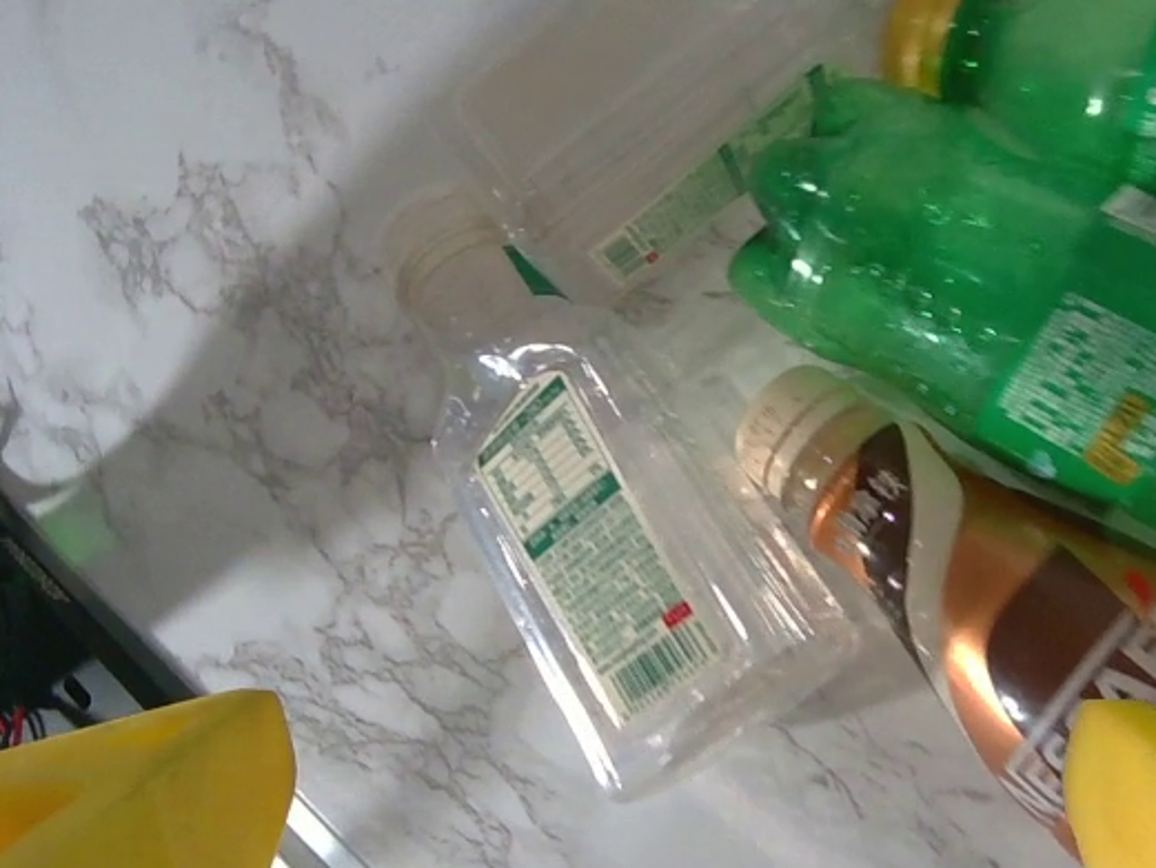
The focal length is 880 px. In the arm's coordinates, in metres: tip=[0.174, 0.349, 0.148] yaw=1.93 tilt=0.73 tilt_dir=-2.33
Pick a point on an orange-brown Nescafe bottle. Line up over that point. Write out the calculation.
Orange-brown Nescafe bottle: at (1032, 618)
Going straight down, the gripper lands at: (882, 659)
Error right in the image ≈ 0.035 m
Error up in the image ≈ 0.011 m
Image right, in the arm's axes = (cos(yaw), sin(yaw)) = (cos(1.93), sin(1.93)) = (-0.352, 0.936)
Image up, in the arm's axes = (-sin(yaw), cos(yaw)) = (-0.936, -0.352)
Move = error right × image right + error up × image up = 0.035 × (-0.352, 0.936) + 0.011 × (-0.936, -0.352) = (-0.023, 0.029) m
New position = tip + move = (0.174, 0.349) + (-0.023, 0.029) = (0.151, 0.378) m
Length of the move = √((-0.023)² + 0.029²) = 0.037 m
Lined up already (within 0.02 m)? 0.037 ≥ 0.02, so no
